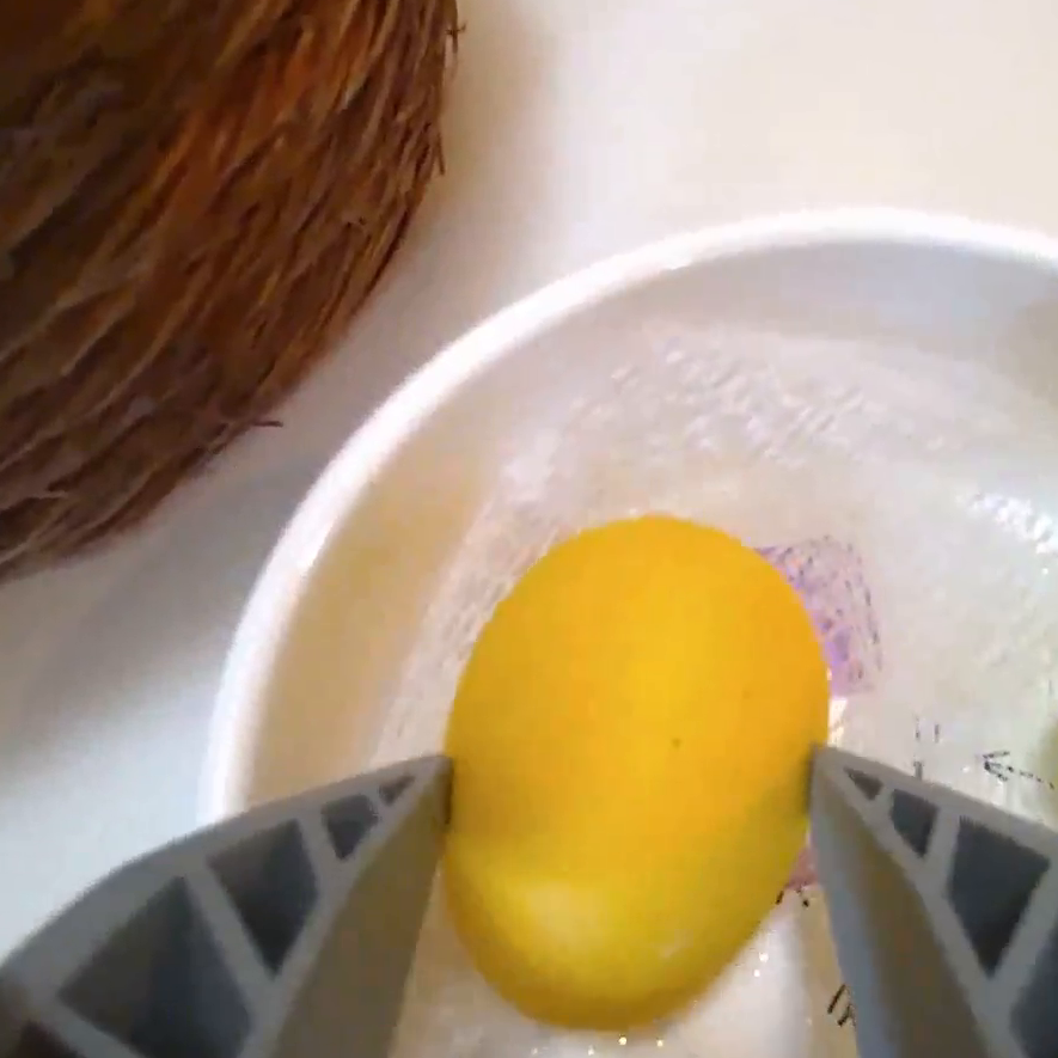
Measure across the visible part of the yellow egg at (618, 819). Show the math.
True size ≈ 5.6 cm
Opposite edges: (577, 1027), (679, 519)
Size in pixels = √((679 - 577)² + (1027 - 519)²) = 518 px
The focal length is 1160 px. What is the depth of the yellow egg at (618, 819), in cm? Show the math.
Distance from the camera = focal length · true size / size in pixels = 1160 · 5.6 / 518 = 12.5 cm
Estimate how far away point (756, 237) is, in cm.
13.7
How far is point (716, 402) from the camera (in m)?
0.152
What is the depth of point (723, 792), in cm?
11.9
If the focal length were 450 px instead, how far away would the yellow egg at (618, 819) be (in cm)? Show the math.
Distance from the camera = focal length · true size / size in pixels = 450 · 5.6 / 518 = 4.9 cm
